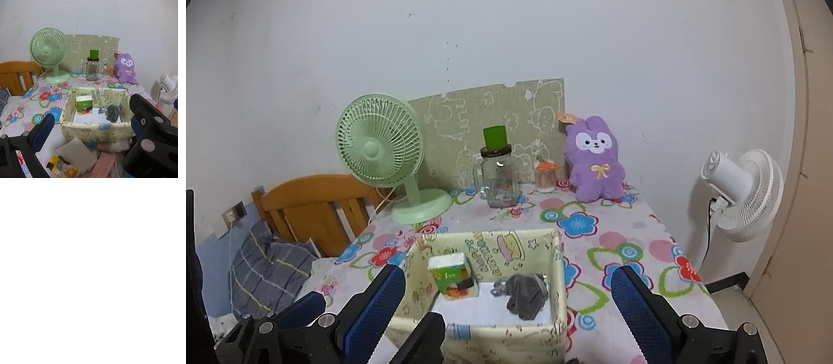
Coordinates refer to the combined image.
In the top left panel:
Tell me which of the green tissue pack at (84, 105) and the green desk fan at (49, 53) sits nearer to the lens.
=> The green tissue pack
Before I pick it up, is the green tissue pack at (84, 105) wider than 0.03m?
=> Yes
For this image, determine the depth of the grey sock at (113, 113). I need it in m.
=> 0.285m
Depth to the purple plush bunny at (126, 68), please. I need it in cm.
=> 56.2cm
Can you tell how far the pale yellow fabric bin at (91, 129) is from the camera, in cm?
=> 18.7cm
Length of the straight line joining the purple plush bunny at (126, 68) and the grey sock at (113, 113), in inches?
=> 14.8in
